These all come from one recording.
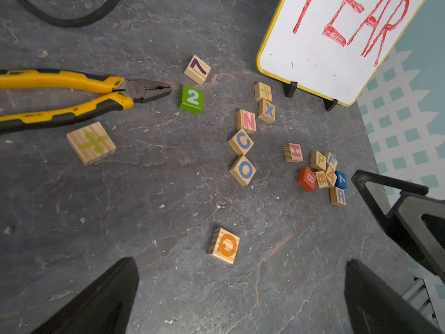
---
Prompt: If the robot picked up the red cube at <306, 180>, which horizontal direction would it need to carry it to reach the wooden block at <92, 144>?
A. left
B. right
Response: A. left

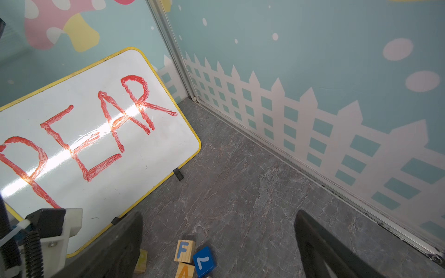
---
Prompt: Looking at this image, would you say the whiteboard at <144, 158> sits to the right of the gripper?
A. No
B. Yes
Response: A. No

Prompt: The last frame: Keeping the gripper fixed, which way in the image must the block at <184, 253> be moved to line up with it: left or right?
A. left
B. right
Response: B. right

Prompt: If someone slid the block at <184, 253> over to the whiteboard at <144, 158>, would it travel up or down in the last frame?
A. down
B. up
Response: B. up

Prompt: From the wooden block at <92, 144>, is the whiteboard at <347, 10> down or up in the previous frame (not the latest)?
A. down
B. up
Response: B. up

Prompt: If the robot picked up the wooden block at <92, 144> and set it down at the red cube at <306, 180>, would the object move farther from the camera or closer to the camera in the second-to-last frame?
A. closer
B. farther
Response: B. farther

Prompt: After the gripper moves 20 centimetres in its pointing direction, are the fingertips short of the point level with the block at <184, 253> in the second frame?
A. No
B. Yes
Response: A. No

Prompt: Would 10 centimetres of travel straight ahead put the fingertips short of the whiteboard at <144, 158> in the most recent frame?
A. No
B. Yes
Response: B. Yes

